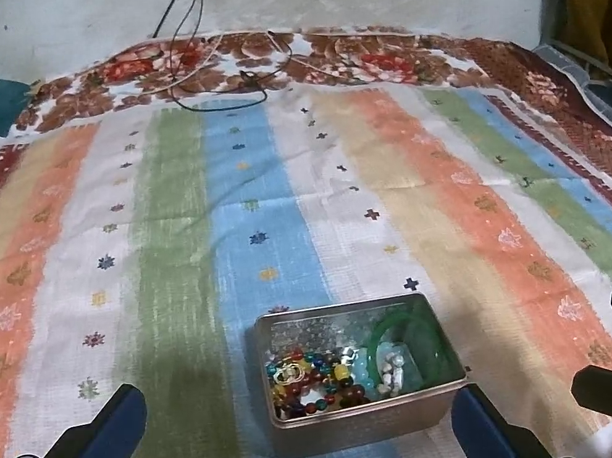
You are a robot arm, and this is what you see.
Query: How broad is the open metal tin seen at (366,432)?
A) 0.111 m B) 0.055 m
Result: A
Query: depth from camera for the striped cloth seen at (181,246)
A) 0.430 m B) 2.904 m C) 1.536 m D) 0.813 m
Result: A
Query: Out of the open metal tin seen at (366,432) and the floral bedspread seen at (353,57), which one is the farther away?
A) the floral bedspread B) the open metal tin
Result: A
